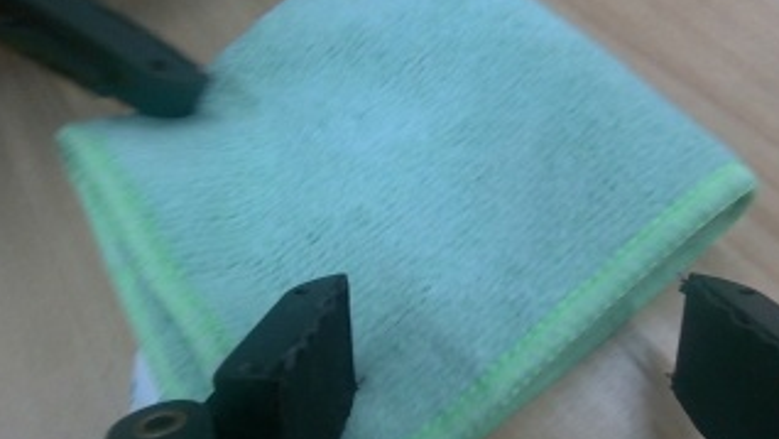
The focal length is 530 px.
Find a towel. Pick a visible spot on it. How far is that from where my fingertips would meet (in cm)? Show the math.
Where the fingertips would meet: pixel (511, 310), depth ≈ 11.2 cm
Towel: pixel (425, 150), depth ≈ 12.2 cm
Forward = object depth - fingertip depth = 12.2 - 11.2 = 1.0 cm
Right of the fingertips ≈ -1.9 cm
Down from the fingertips ≈ -3.6 cm
Total distance = √(forward² + right² + down²) = √(1.0² + (-1.9)² + (-3.6)²) = 4.2 cm
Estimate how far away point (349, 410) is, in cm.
9.1
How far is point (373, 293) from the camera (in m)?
0.105
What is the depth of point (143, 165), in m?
0.124
